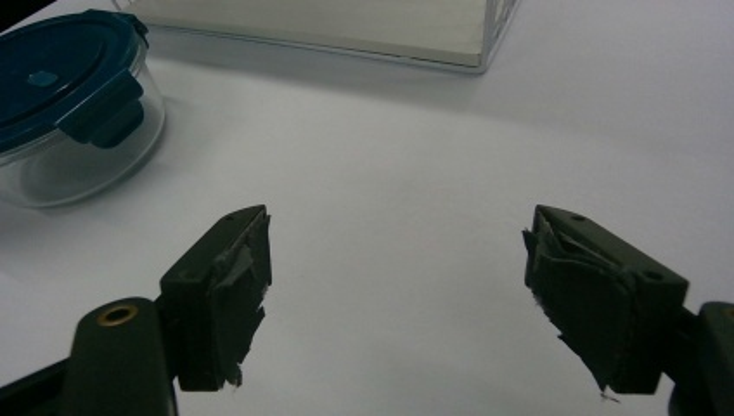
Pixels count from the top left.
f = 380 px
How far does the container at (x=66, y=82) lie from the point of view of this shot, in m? I'd estimate 0.21 m.
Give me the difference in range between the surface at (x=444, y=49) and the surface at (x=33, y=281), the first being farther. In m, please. Just about 0.05 m.
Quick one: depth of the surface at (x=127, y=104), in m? Close to 0.22 m.
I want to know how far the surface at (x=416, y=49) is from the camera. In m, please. It's about 0.28 m away.
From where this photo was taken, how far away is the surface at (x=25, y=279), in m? About 0.22 m from the camera.
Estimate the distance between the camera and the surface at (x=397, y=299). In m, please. Estimated at 0.18 m.
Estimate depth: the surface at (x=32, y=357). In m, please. It's about 0.19 m away.
